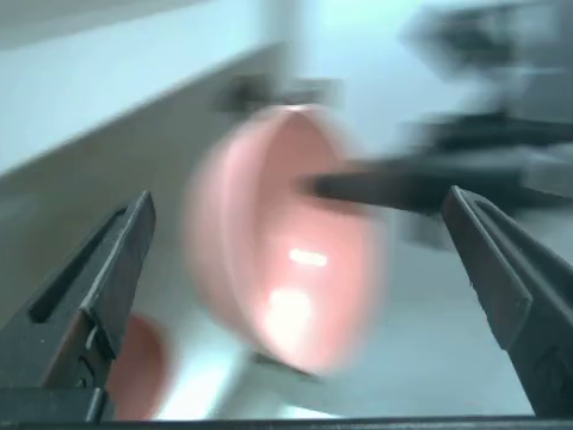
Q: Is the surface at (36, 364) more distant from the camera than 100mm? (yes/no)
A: no
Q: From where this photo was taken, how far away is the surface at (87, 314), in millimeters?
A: around 79mm
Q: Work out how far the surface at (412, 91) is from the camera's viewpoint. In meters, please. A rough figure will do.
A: around 0.35m
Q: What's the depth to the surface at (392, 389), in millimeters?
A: around 572mm
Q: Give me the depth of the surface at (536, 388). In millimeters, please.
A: around 83mm
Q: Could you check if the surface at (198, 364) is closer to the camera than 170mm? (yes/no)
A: no
